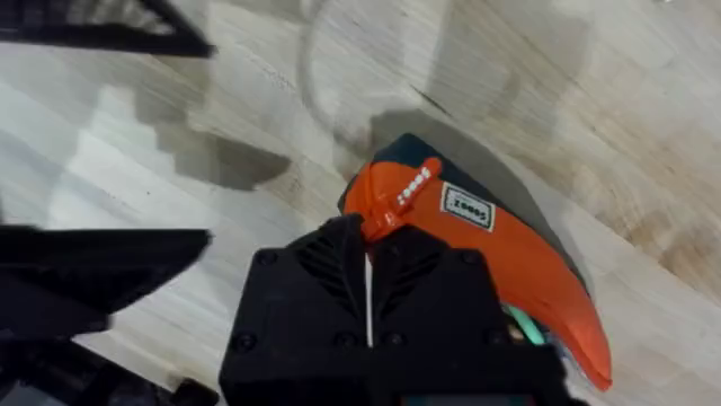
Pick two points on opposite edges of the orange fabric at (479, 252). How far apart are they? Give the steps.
True size ≈ 16.2 cm
Edges: (358, 174), (603, 333)
Apparent size = √((603 - 358)² + (333 - 174)²) = 292 px
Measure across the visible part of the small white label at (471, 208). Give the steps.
True size ≈ 3.1 cm
Edges: (442, 196), (494, 218)
Apparent size = √((494 - 442)² + (218 - 196)²) = 56 px
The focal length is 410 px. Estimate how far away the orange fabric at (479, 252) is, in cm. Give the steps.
Distance from the camera = focal length × true size / apparent size = 410 × 16.2 / 292 = 22.7 cm
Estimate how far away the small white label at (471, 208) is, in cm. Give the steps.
Distance from the camera = focal length × true size / apparent size = 410 × 3.1 / 56 = 22.7 cm
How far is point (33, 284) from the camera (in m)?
0.179
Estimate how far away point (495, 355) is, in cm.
11.0
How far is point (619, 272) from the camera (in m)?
0.326
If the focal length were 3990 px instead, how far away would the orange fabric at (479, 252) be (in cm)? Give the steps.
Distance from the camera = focal length × true size / apparent size = 3990 × 16.2 / 292 = 221.4 cm
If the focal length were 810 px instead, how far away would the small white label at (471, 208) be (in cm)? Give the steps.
Distance from the camera = focal length × true size / apparent size = 810 × 3.1 / 56 = 44.8 cm
